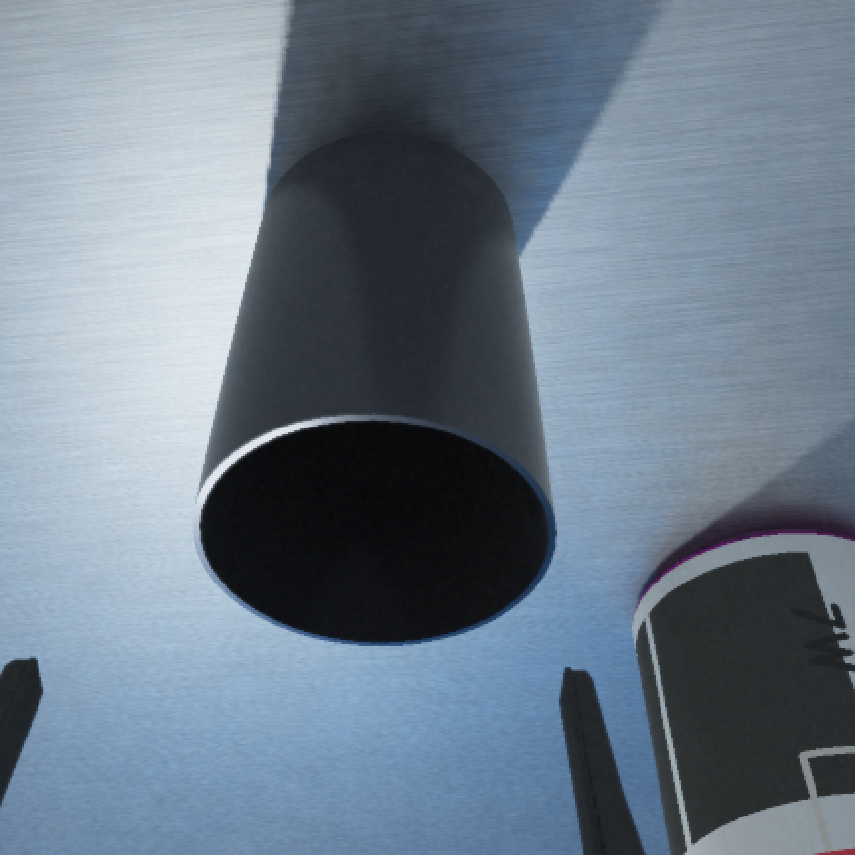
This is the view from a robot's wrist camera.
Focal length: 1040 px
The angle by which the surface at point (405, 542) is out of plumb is 1°.
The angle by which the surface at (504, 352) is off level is 89°.
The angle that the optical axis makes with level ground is 45°.
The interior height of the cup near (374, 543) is 0.070 meters.
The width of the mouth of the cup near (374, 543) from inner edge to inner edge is 0.052 meters.
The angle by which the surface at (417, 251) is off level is 89°.
